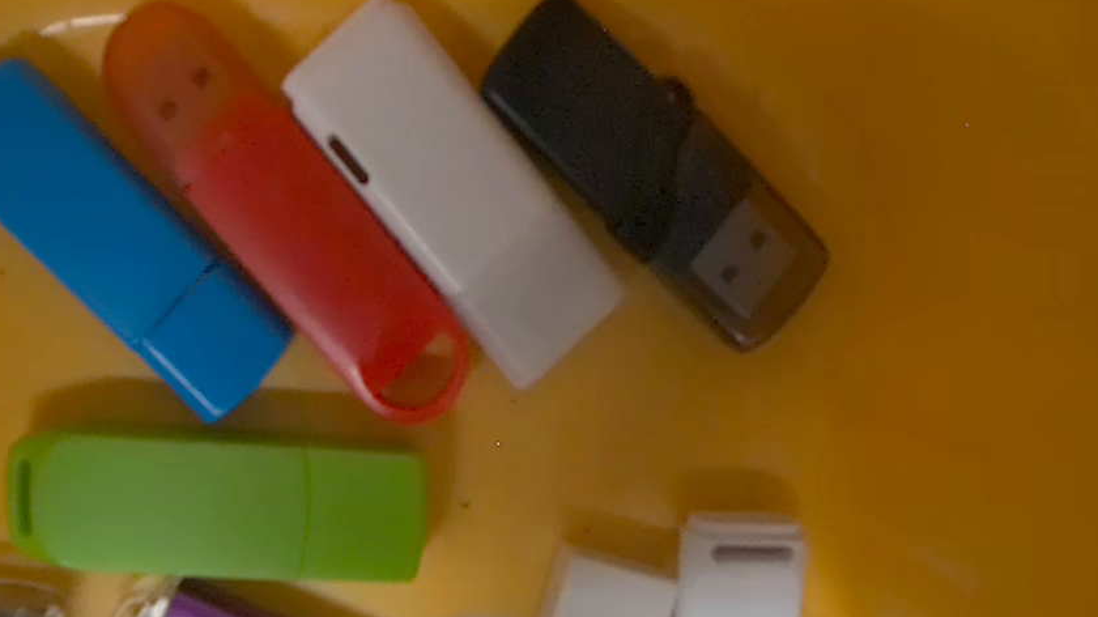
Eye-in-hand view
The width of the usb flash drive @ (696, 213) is 2 centimetres.
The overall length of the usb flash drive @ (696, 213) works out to 5 centimetres.
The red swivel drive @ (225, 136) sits 11 centimetres from the camera.
